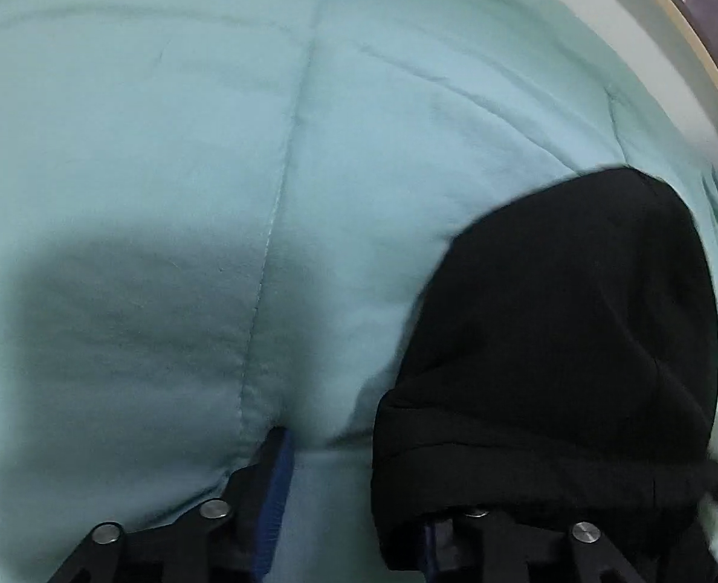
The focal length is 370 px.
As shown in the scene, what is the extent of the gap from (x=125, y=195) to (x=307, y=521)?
0.116 metres

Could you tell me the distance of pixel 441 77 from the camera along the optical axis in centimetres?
21.2

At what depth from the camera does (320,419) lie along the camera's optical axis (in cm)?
10.2

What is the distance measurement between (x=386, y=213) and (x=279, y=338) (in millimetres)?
66

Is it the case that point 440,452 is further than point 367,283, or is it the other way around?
point 367,283

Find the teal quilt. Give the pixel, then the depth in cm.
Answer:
(114, 170), 10.4 cm

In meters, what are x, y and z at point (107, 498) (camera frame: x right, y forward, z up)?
(-0.065, 0.069, -0.051)

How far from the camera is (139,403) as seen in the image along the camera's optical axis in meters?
0.083

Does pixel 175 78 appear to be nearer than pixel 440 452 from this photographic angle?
No

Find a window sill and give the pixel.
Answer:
(676, 37)

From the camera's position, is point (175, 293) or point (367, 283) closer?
point (175, 293)

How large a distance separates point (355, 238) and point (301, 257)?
0.88 inches

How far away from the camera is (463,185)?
17.1 centimetres

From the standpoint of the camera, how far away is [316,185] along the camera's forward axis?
0.134 m

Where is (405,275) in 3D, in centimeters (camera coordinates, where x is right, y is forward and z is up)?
(1.7, 13.5, 0.6)

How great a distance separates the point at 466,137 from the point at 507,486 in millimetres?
176

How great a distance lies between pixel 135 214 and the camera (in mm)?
102

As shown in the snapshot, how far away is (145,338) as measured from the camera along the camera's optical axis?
0.090 meters

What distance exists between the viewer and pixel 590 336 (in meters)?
0.119
